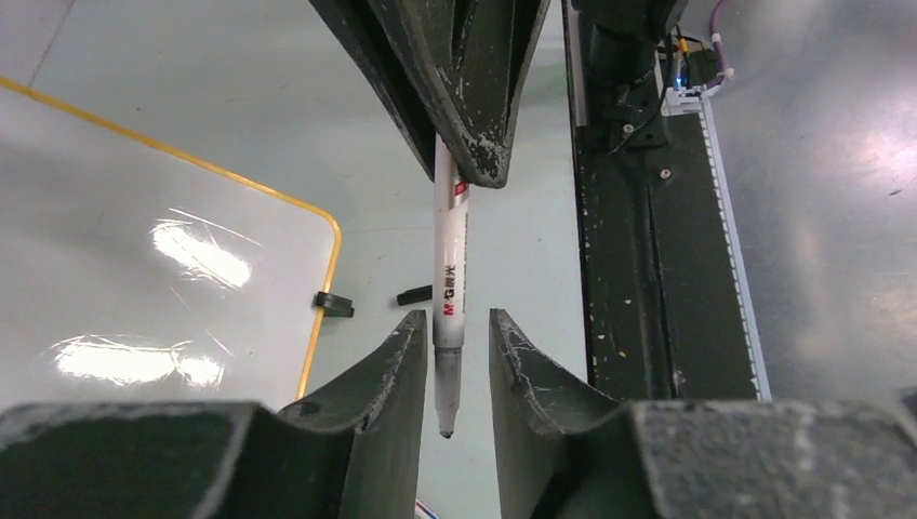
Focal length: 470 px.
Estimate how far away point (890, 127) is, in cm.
41.7
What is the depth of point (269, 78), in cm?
55.9
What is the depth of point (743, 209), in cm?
40.8
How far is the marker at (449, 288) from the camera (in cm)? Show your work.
Physical size ~ 8.6 cm
Opposite edges: (447, 437), (452, 158)
Apparent size = sqrt((452 - 447)**2 + (437 - 158)**2) = 279 px
Depth = focal length * physical size / apparent size = 470 * 8.6 / 279 = 14.5 cm
